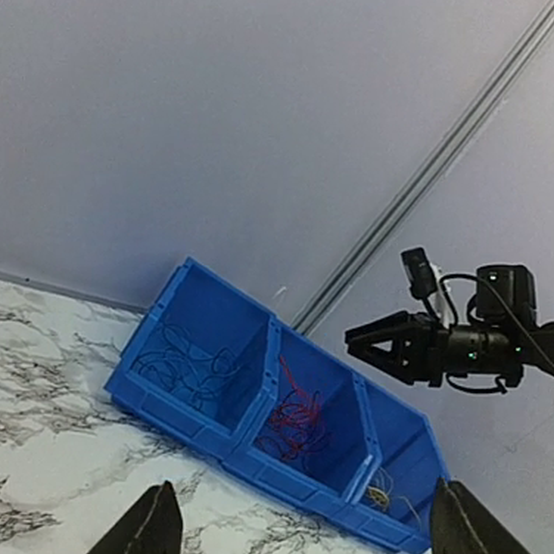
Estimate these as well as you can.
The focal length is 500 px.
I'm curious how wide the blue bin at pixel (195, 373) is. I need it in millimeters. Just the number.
163
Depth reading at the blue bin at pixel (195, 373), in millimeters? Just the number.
653
